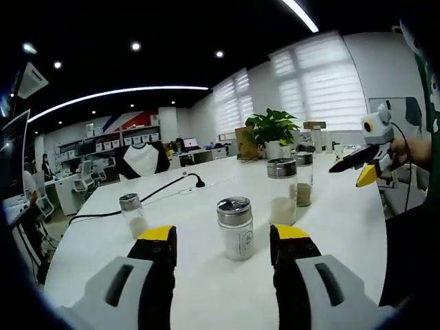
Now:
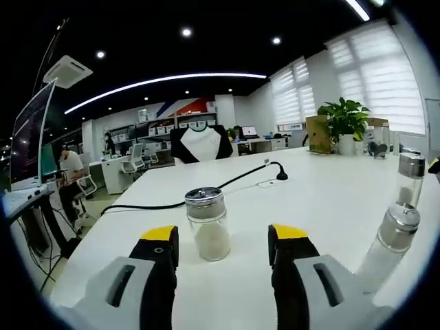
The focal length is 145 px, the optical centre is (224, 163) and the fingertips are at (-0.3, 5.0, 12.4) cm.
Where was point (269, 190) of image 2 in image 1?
[189, 196]
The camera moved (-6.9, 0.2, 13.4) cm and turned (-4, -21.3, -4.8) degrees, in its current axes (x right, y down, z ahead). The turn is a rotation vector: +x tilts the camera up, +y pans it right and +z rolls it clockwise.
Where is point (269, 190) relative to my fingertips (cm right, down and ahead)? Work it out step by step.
Same point in image 1: (189, 196)
Lens distortion: too large to triangulate
Depth by eye ≈ 36.0 cm
Right of the camera ≈ 11.8 cm
Down from the camera ≈ 7.2 cm
From the fingertips = (right, down, depth) - fingertips = (11.8, 7.2, 36.0) - (-0.3, 5.0, 12.4) = (12.1, 2.2, 23.6) cm
If I closed now, would that point be between the fingertips? no
